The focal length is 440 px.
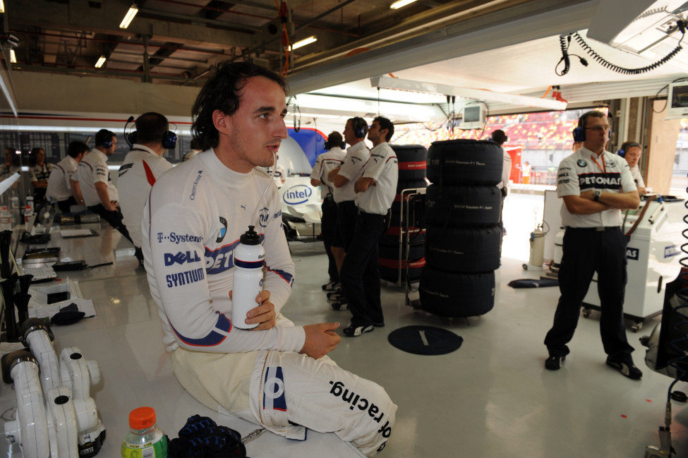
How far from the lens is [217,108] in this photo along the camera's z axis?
151 centimetres

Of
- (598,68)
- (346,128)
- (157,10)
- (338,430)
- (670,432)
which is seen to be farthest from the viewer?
(157,10)

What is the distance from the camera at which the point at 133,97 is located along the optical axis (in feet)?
29.0

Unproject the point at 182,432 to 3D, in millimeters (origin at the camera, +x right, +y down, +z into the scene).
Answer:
(-436, 551, 1175)

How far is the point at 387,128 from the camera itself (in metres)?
4.04

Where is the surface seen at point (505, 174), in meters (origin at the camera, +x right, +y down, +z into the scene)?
(2.44, -0.82, 6.57)

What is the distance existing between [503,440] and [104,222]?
19.7ft

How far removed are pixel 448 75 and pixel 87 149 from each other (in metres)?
5.58

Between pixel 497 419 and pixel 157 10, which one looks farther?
pixel 157 10

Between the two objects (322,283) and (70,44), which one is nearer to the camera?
(322,283)

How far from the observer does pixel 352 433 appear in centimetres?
145

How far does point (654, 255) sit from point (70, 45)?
43.7 feet

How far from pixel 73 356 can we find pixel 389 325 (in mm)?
3073

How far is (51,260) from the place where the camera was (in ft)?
11.6

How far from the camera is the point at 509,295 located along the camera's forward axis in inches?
200

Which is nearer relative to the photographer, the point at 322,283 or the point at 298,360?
the point at 298,360

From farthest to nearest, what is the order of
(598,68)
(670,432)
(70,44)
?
1. (70,44)
2. (598,68)
3. (670,432)

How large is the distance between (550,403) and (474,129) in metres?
7.07

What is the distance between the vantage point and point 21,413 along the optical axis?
1.02 metres

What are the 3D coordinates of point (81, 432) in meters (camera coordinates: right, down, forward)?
(-0.74, 0.57, 1.23)

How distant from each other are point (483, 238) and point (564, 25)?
5.95 feet

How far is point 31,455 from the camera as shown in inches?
39.9

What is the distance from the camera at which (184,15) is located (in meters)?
8.54
